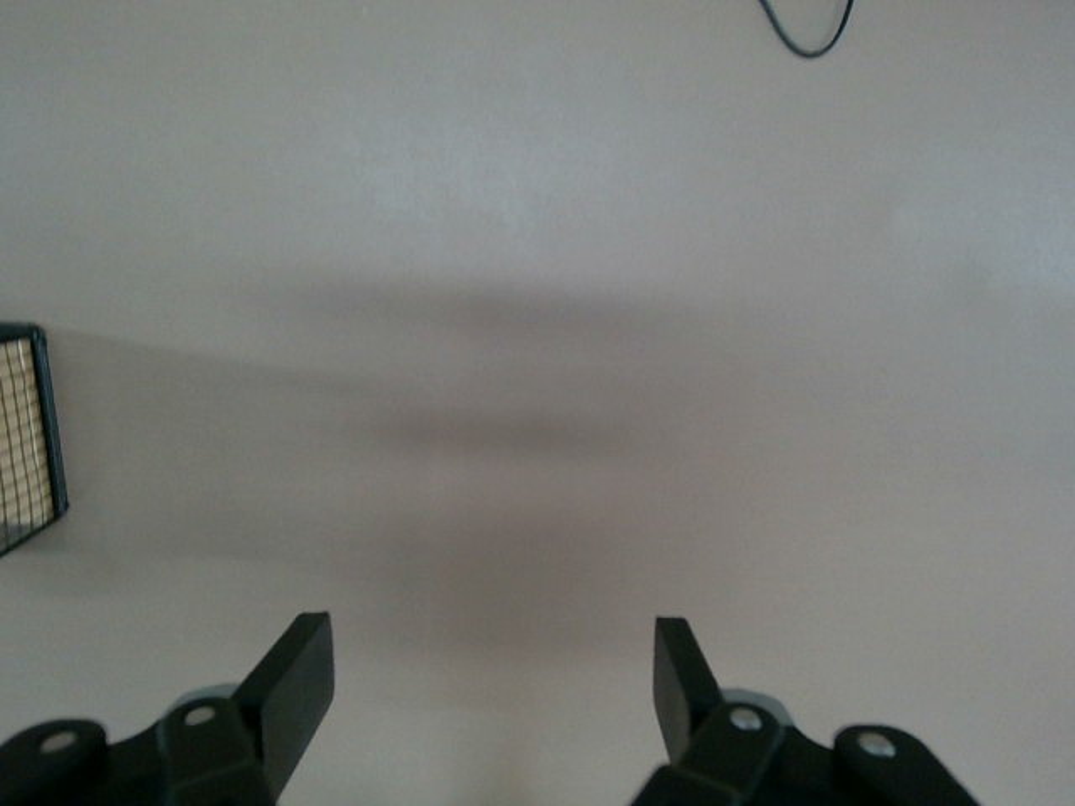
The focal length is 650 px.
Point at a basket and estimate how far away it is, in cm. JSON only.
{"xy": [26, 439], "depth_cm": 49.3}
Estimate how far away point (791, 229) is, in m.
0.519
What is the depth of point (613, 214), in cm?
50.6
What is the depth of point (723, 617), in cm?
60.8
